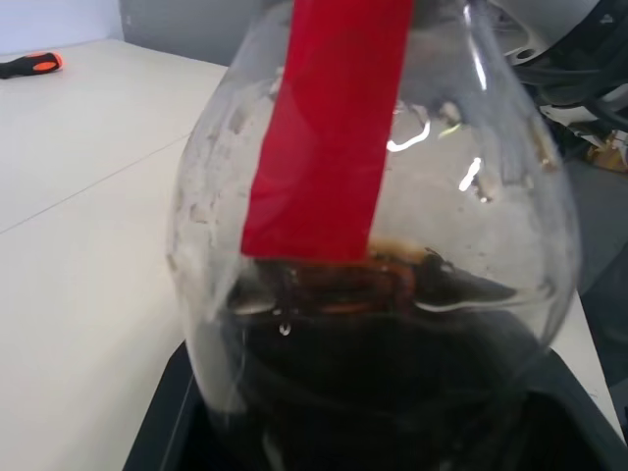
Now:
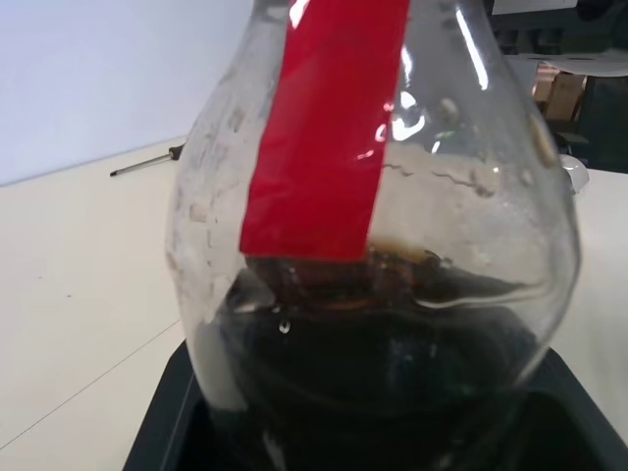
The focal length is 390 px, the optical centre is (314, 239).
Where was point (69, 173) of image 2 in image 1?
out of view
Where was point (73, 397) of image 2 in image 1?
out of view
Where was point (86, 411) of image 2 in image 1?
out of view
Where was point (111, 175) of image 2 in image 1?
out of view
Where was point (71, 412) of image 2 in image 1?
out of view
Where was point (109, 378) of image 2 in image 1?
out of view
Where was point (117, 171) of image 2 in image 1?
out of view
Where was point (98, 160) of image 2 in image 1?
out of view
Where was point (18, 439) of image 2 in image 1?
out of view
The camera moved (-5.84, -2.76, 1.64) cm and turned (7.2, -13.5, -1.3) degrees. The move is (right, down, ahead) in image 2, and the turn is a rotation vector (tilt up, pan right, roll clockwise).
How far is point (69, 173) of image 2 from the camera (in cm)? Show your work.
Same point in image 1: out of view, so can't triangulate
Depth ≈ 54.9 cm
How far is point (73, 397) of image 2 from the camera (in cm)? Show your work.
Same point in image 1: out of view, so can't triangulate
Depth ≈ 21.6 cm
